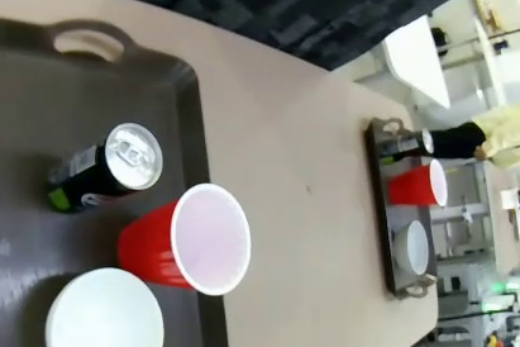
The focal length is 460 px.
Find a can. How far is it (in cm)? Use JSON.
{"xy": [122, 166], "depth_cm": 33.3}
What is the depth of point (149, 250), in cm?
39.8
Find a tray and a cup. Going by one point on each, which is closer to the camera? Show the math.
Tray: at (38, 103), depth ≈ 40.6 cm
Cup: at (190, 242), depth ≈ 44.8 cm
Compare the depths: 40.6 < 44.8
Answer: tray
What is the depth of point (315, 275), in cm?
72.3
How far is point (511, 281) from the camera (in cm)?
245.1
